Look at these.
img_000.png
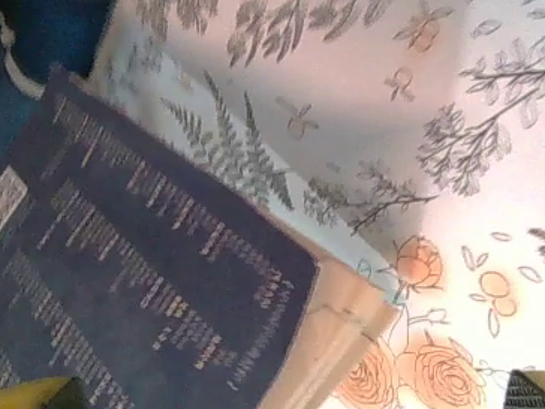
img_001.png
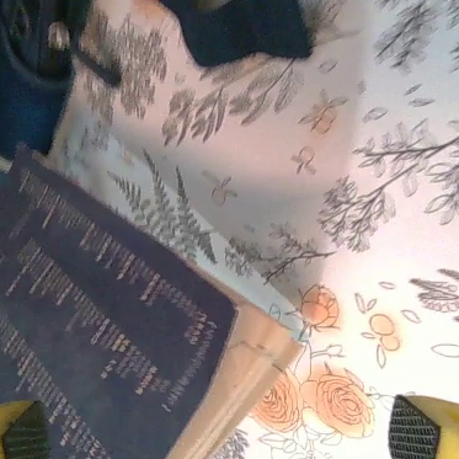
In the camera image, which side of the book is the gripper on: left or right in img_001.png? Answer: Right.
